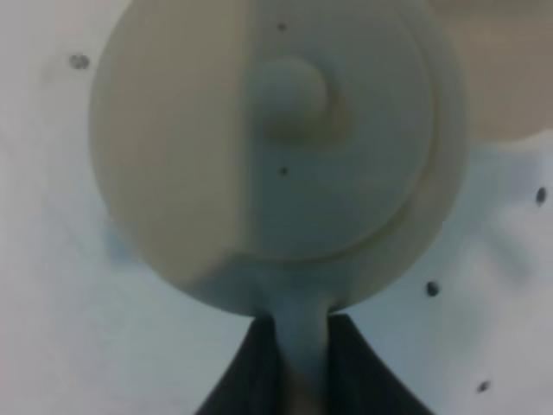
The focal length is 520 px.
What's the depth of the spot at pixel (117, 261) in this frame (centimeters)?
about 21.5 cm
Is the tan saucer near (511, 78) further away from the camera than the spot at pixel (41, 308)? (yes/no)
yes
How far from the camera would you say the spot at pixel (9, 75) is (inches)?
about 7.6 in
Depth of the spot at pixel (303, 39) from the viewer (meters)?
about 0.167 m
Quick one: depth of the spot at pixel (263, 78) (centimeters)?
about 16.6 cm
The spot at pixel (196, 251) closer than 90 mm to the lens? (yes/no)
no
